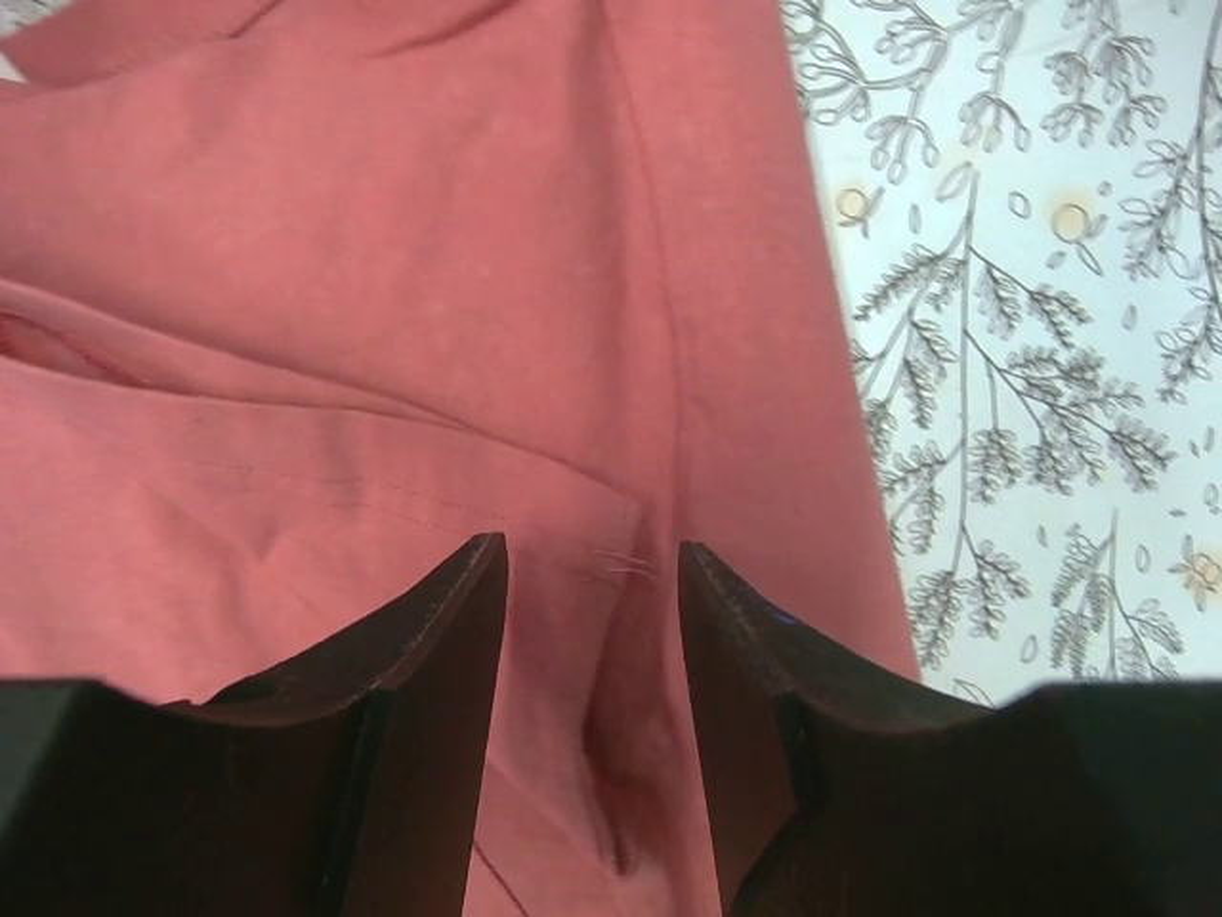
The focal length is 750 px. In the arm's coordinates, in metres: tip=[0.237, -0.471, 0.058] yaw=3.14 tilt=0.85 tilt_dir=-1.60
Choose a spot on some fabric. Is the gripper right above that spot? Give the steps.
Fabric: at (375, 281)
Spot straight below the gripper: (587, 544)
Error right in the image ≈ -0.048 m
Error up in the image ≈ 0.059 m
Image right, in the arm's axes = (cos(yaw), sin(yaw)) = (cos(3.14), sin(3.14)) = (-1.000, 0.002)
Image up, in the arm's axes = (-sin(yaw), cos(yaw)) = (-0.002, -1.000)
Move = error right * image right + error up * image up = -0.048 * (-1.000, 0.002) + 0.059 * (-0.002, -1.000) = (0.048, -0.059) m
Goal = tip + move = (0.237, -0.471) + (0.048, -0.059) = (0.285, -0.530) m
Distance to move = sqrt(0.048^2 + (-0.059)^2) = 0.076 m
Lined up (within 0.02 m)? 0.076 >= 0.02, so no
